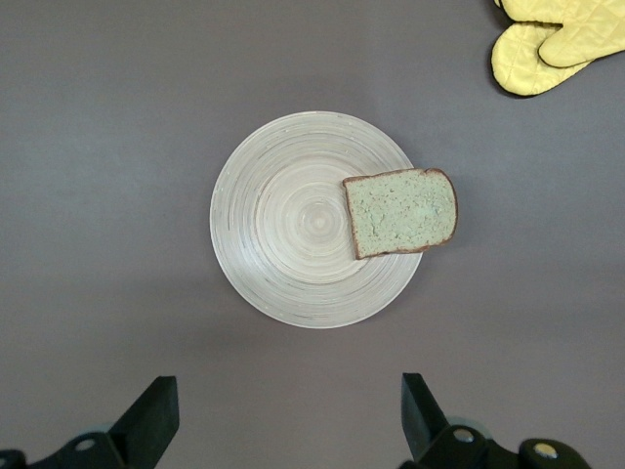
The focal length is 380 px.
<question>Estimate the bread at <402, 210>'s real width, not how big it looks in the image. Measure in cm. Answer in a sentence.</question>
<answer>For the bread at <402, 210>, the width is 13.9cm.</answer>
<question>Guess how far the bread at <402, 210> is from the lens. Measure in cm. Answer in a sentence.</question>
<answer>The bread at <402, 210> appears at a camera distance of 50.0cm.</answer>
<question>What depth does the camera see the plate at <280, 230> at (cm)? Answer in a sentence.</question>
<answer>From where the picture was taken, the plate at <280, 230> is about 55.4cm away.</answer>
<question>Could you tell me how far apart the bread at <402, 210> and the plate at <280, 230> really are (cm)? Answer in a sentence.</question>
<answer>The vector from the bread at <402, 210> to the plate at <280, 230> has a length of 17.6cm.</answer>
